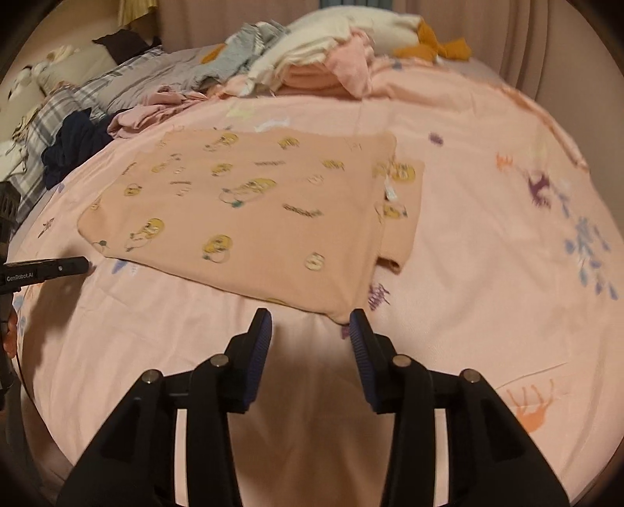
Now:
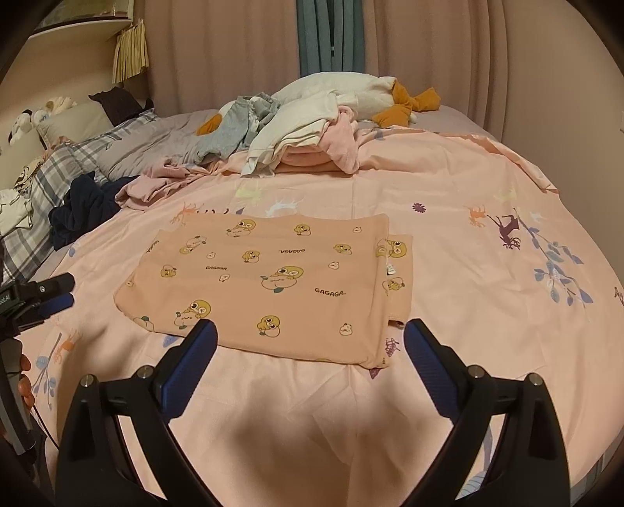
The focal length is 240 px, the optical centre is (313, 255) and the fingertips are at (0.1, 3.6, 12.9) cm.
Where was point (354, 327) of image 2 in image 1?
[327, 260]
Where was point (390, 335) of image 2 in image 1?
[378, 279]
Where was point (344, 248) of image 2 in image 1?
[334, 164]
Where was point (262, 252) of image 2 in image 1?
[235, 165]
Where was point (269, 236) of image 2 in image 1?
[248, 149]
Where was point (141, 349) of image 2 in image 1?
[93, 278]
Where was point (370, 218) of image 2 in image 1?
[374, 136]
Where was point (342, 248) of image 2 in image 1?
[332, 164]
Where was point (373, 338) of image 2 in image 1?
[351, 279]
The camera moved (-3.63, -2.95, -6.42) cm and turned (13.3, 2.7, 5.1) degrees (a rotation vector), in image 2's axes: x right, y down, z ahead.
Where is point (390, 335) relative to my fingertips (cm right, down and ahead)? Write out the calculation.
Same point in image 1: (378, 279)
Lens distortion: too large to triangulate
Estimated depth ≈ 22.7 cm
Right of the camera ≈ 7.9 cm
Down from the camera ≈ 8.2 cm
From the fingertips = (right, down, depth) − fingertips = (7.9, 8.2, 22.7) − (0.1, 3.6, 12.9) = (7.8, 4.6, 9.8) cm
Would closing now pinch that exact spot? no
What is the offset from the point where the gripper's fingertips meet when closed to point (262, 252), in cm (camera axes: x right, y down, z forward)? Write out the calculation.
Same point in image 1: (235, 165)
Lens distortion: too large to triangulate
Estimated depth ≈ 32.2 cm
Right of the camera = (x − centre x) × depth / focal length = (262 − 313) × 32.2 / 240 = -6.8 cm
Down from the camera = (y − centre y) × depth / focal length = (252 − 255) × 32.2 / 240 = -0.4 cm
From the fingertips = (right, down, depth) − fingertips = (-6.8, -0.4, 32.2) − (0.1, 3.6, 12.9) = (-6.9, -4.0, 19.3) cm
Would closing now pinch that exact spot? no
